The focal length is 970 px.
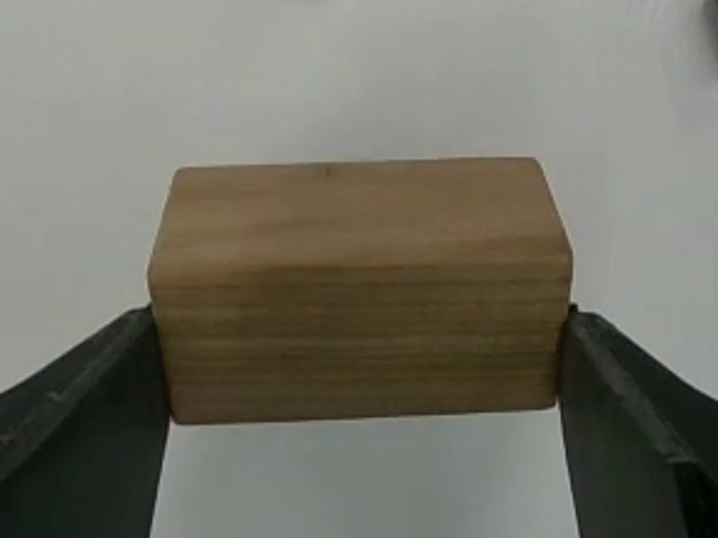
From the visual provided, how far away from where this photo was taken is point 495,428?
34.3cm

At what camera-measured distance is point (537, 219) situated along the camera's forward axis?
14.1 cm

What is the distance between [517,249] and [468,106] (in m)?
0.182

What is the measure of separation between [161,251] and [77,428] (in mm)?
38

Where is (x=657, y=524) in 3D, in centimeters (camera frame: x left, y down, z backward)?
(-2.9, 2.5, -9.4)

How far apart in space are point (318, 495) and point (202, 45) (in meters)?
0.164

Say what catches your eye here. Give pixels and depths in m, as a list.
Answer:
- tan wooden bar [357, 291]: 0.139 m

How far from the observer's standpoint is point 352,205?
0.482 feet

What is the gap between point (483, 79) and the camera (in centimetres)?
30.9

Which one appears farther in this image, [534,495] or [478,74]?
[534,495]

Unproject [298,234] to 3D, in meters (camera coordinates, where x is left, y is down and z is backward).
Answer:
(0.009, -0.005, -0.141)

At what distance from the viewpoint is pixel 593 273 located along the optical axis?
0.325 m

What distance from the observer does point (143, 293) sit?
13.30 inches

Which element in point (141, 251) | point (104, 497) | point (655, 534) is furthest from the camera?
point (141, 251)

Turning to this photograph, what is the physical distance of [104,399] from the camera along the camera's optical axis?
0.385 feet

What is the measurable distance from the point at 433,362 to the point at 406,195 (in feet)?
0.085

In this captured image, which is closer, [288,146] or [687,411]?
[687,411]

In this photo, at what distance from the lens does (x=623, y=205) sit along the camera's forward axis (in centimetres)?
31.7
